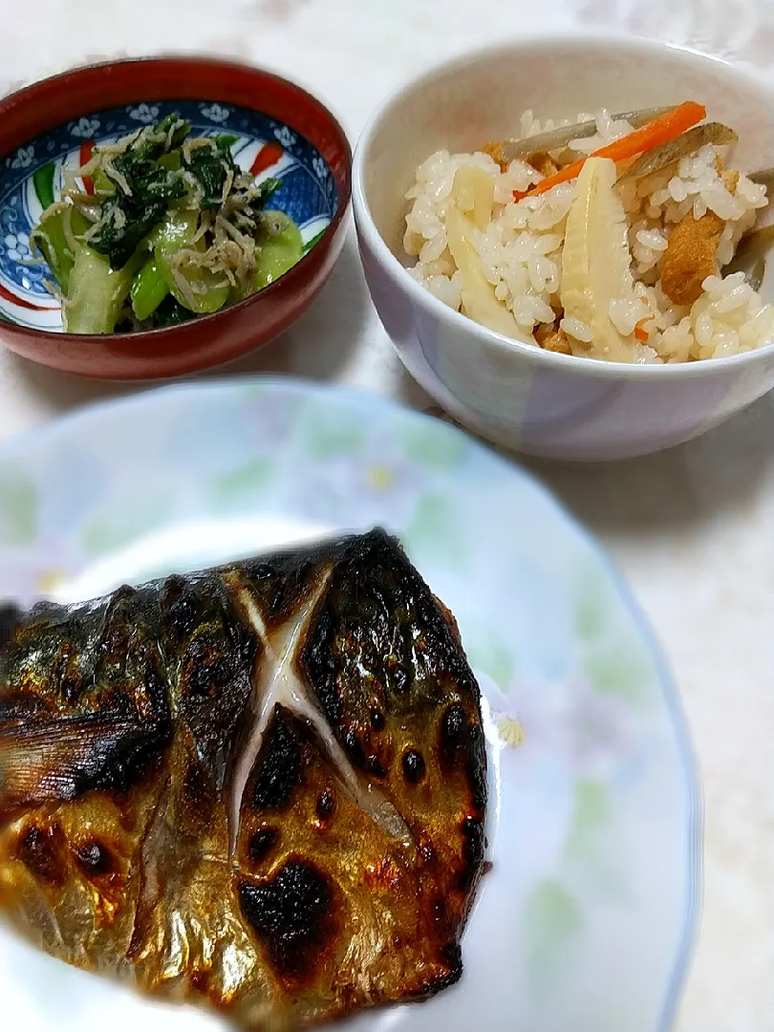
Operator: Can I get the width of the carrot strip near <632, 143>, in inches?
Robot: 0.2 in
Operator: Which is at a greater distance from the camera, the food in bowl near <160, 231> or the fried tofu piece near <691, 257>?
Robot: the food in bowl
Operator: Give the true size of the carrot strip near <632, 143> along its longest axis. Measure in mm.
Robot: 50 mm
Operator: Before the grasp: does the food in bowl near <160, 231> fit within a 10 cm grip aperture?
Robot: yes
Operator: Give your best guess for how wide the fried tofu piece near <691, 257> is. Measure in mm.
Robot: 12 mm
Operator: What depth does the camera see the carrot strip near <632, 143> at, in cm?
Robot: 29.7 cm
